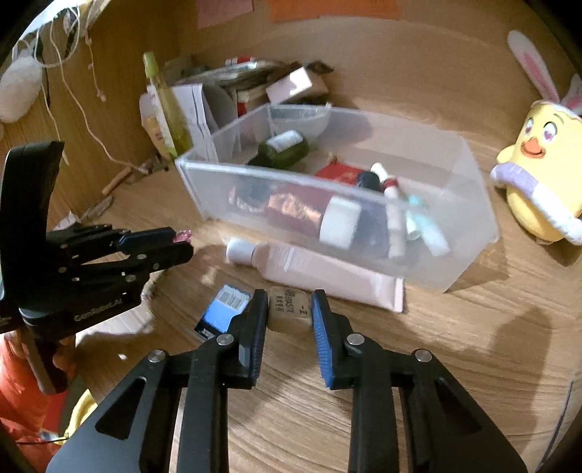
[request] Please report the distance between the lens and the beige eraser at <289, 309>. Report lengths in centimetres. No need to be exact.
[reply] 12 centimetres.
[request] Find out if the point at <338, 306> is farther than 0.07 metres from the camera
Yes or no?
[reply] Yes.
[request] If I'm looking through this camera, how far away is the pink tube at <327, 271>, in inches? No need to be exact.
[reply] 7 inches.
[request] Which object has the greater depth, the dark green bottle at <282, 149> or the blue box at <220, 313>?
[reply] The dark green bottle.
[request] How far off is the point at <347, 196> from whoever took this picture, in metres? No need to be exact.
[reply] 0.13 metres.
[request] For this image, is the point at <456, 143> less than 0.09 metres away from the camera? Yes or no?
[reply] No.
